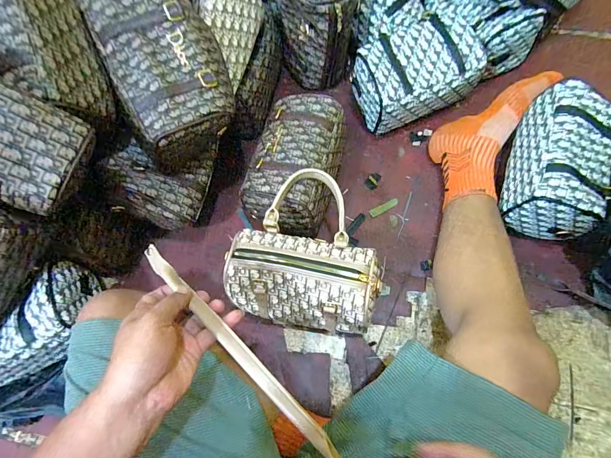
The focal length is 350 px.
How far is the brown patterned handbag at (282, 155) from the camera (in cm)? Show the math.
Edges: (324, 94), (282, 232)
Real size: about 25.1 cm
Size in the image = sqrt((324 - 282)^2 + (232 - 94)^2) = 144 px
Depth = focal length * real size / size in the image = 350 * 25.1 / 144 = 61.0 cm
